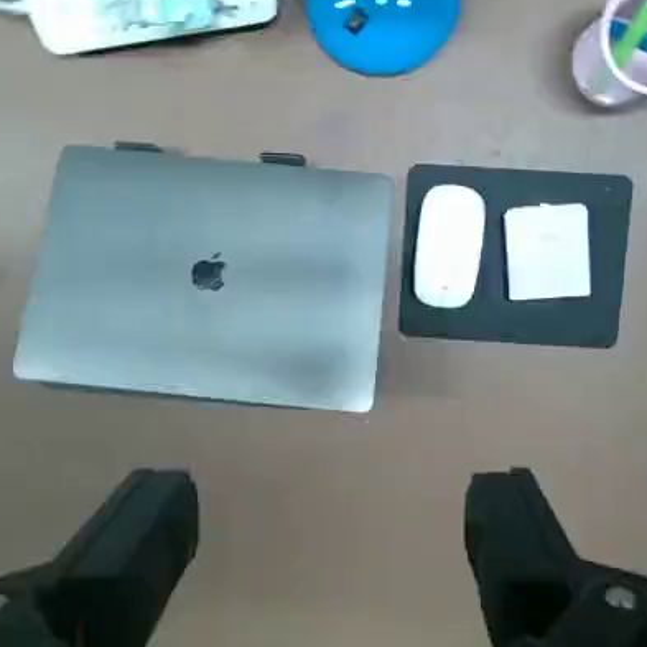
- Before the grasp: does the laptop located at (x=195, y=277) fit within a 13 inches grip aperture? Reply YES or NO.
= YES
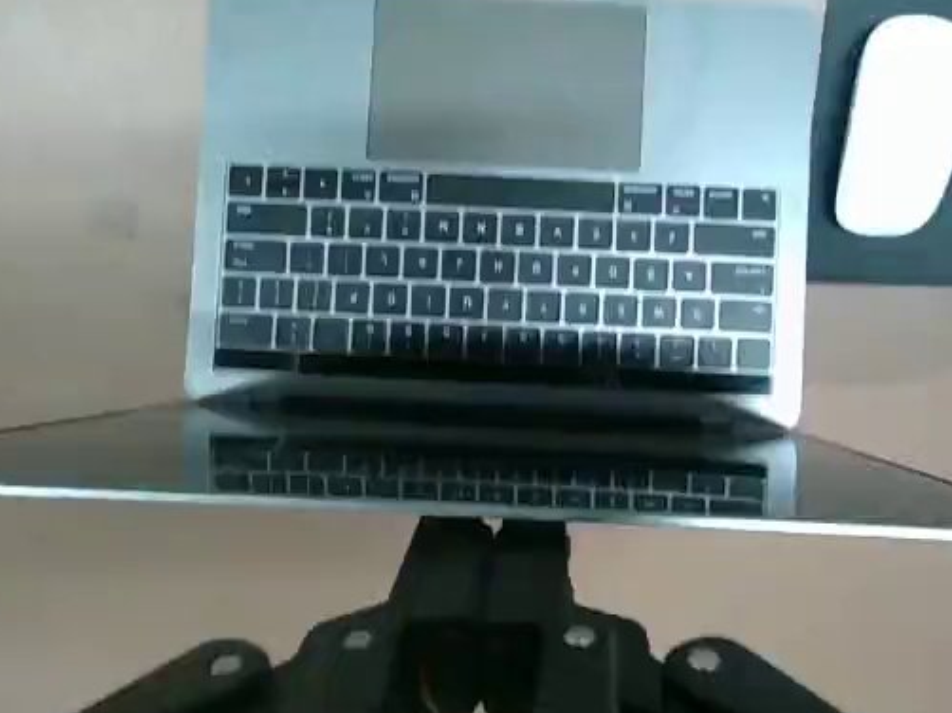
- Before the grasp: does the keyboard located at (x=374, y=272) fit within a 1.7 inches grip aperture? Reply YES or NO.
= NO
